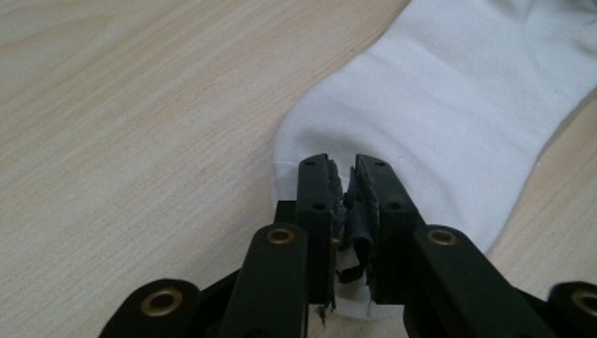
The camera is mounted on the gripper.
can see the sock: Y
camera depth of the spot at pixel (360, 73): 12.8 cm
